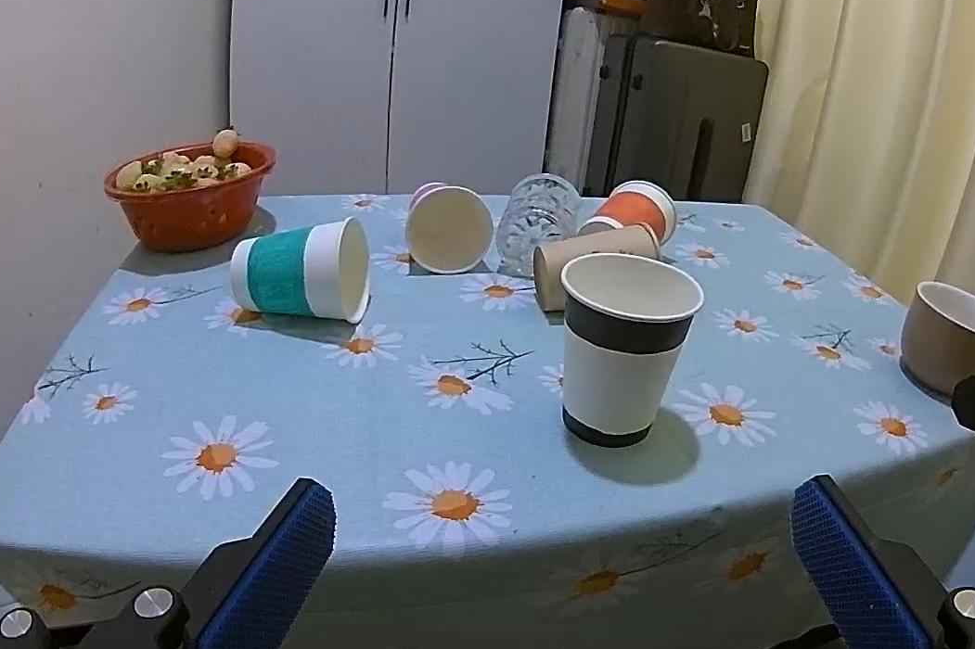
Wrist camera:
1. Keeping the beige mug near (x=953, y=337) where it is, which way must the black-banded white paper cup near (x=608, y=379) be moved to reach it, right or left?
Right
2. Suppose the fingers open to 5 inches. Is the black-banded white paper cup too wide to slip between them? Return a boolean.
False
